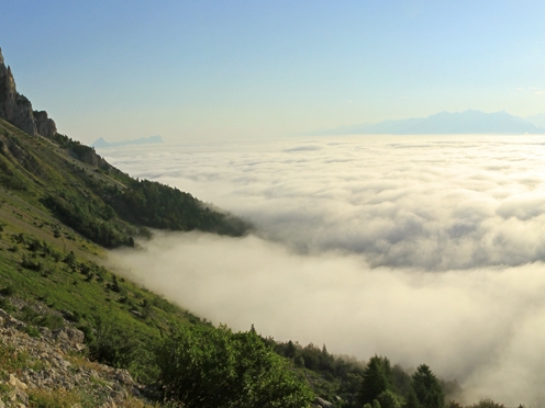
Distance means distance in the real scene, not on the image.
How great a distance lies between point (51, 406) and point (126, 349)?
42.1 ft

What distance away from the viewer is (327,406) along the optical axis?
68.6 m

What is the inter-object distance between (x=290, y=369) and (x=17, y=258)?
42337 millimetres

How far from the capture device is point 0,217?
73.6 meters

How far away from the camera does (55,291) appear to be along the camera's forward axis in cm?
5155

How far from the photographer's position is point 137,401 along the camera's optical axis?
15172 millimetres

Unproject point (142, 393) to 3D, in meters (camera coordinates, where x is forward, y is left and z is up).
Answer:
(17.50, 4.44, -6.34)

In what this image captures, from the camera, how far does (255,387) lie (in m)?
19.2

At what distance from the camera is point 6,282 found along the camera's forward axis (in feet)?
135

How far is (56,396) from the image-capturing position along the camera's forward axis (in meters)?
12.2

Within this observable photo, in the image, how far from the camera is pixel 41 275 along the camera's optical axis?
180 feet

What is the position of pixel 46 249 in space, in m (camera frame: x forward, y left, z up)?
(69.62, 30.98, -6.25)

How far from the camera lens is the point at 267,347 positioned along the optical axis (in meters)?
21.2

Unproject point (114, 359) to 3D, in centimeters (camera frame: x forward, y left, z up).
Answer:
(2156, 663, -645)
